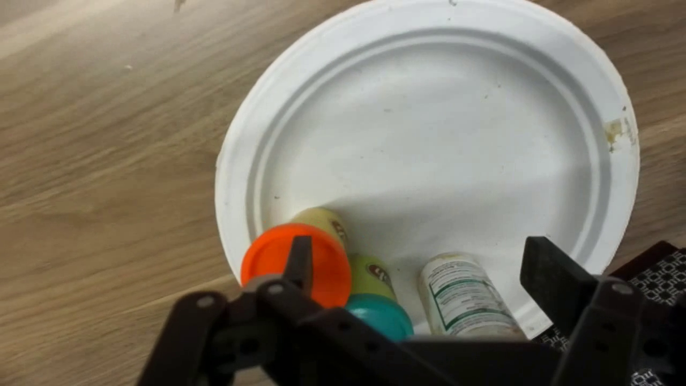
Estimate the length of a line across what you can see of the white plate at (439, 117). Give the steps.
Actual size ≈ 20.9 cm
Edge pixels: (220, 152), (638, 174)
Size in pixels = sqrt((638 - 220)^2 + (174 - 152)^2) = 419 px
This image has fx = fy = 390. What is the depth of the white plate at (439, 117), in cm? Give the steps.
Depth = focal length * actual size / size in pixels = 390 * 20.9 / 419 = 19.5 cm
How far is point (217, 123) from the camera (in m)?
0.206
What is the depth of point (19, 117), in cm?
20.3
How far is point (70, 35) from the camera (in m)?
0.189
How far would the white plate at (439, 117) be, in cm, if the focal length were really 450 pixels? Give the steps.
Depth = focal length * actual size / size in pixels = 450 * 20.9 / 419 = 22.4 cm
